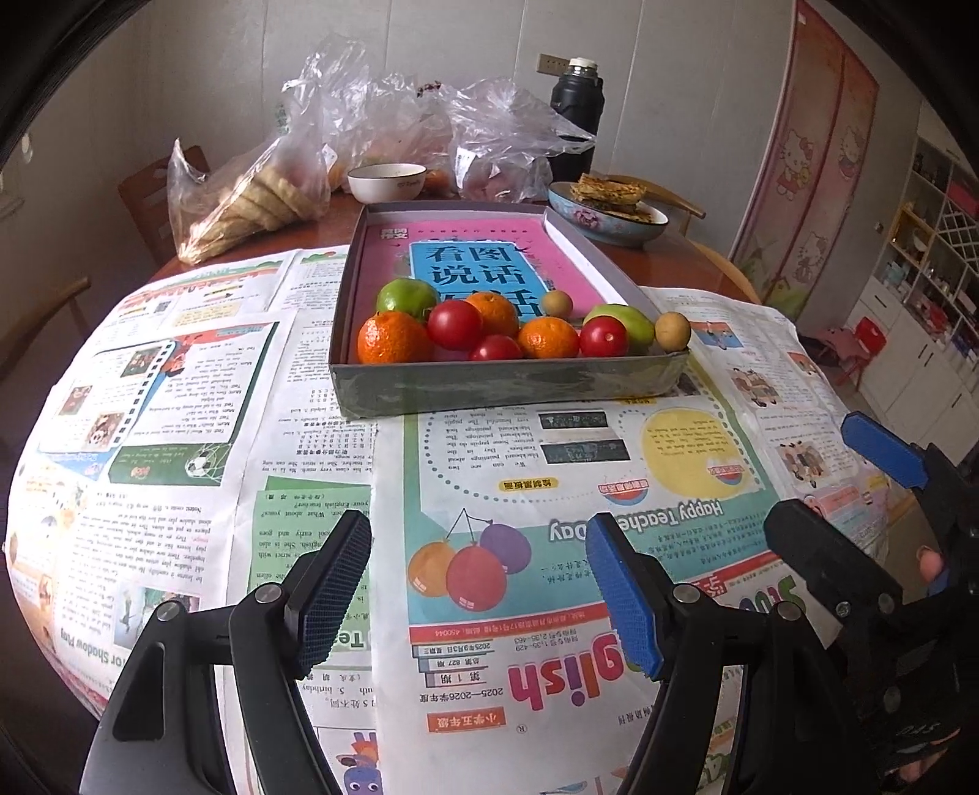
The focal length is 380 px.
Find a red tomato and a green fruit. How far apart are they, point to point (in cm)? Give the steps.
Red tomato: pixel (453, 324), depth ≈ 20.0 cm
Green fruit: pixel (640, 329), depth ≈ 22.5 cm
Gap across the image ≈ 11.9 cm
Depth gap = 22.5 - 20.0 = 2.5 cm
Distance = √(gap across the image² + depth gap²) = √(11.9² + 2.5²) = 12.2 cm
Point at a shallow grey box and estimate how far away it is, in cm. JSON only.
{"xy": [368, 390], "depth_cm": 19.6}
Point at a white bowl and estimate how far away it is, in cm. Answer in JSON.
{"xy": [385, 180], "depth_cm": 41.4}
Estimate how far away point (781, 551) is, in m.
0.083
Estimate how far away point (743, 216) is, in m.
1.221
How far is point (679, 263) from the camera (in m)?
0.464
